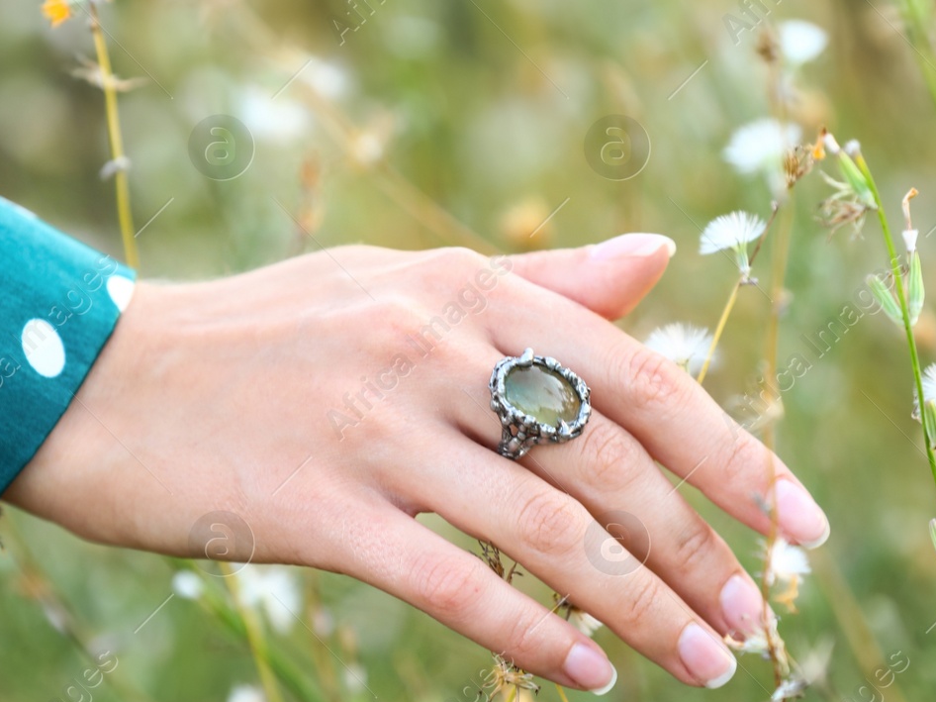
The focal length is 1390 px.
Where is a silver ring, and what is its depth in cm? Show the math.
Location: (537, 403)
Edge pixels: (491, 369), (578, 435)
Apparent size = sqrt((578 - 491)^2 + (435 - 369)^2) = 109 px
Actual size ≈ 2.6 cm
Distance from the camera = focal length * actual size / apparent size = 1390 * 2.6 / 109 = 33.2 cm
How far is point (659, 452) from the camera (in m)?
0.343
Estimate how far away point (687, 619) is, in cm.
32.5
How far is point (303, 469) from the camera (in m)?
0.336
